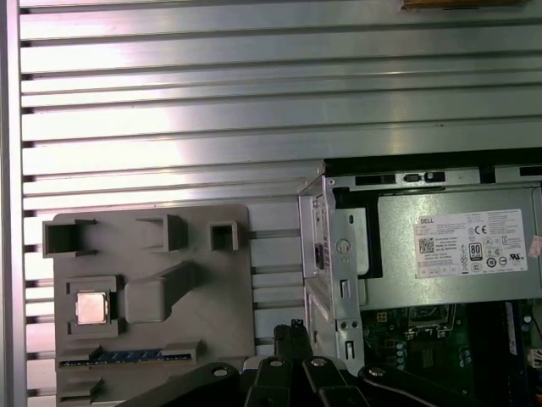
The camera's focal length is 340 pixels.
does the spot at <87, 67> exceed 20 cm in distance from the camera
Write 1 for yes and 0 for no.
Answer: 1
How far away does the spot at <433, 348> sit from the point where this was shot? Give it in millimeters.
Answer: 360 mm
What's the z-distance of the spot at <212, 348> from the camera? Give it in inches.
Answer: 14.5 in
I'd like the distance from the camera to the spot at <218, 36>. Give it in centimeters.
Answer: 40.0 cm
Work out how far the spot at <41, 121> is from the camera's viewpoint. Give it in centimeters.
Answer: 38.6 cm
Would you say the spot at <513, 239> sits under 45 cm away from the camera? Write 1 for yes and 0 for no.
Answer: 1
